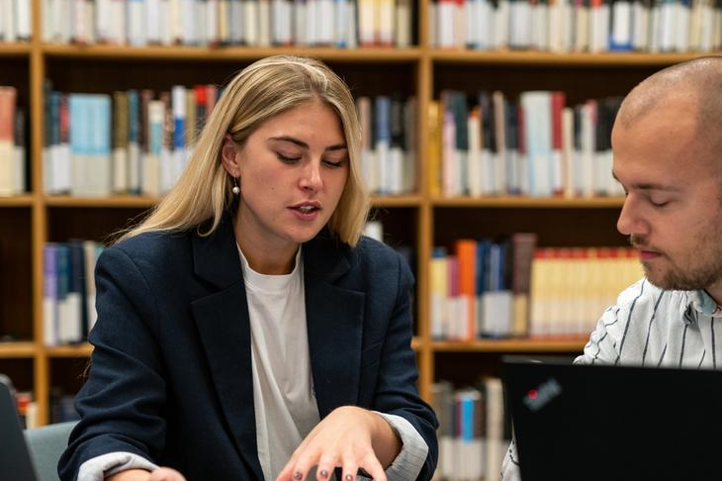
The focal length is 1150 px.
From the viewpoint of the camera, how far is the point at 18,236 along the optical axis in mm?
3547

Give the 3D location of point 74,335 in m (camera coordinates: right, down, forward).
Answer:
(-0.81, 0.27, 3.29)

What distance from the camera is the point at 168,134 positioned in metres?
3.31

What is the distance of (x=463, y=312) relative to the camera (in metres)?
3.32

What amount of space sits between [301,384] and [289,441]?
0.10m

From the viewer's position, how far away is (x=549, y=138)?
10.9ft

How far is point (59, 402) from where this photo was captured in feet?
11.1

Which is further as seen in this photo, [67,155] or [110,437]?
[67,155]

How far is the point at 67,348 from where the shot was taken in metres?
3.27

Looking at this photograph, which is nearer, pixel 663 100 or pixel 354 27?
pixel 663 100

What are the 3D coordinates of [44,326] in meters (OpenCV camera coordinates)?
(-0.88, 0.24, 3.26)

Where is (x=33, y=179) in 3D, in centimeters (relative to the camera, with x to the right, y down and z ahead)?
(-92, -17, 330)

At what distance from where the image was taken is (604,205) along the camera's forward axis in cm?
333

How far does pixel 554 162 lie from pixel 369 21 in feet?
2.20

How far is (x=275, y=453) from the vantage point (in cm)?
189

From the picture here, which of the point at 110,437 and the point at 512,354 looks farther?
the point at 512,354

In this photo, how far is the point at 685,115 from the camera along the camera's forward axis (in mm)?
1478

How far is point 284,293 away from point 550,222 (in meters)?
1.85

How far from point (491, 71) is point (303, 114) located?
71.6 inches

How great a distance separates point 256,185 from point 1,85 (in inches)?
76.2

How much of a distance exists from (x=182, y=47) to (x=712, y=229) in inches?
83.5
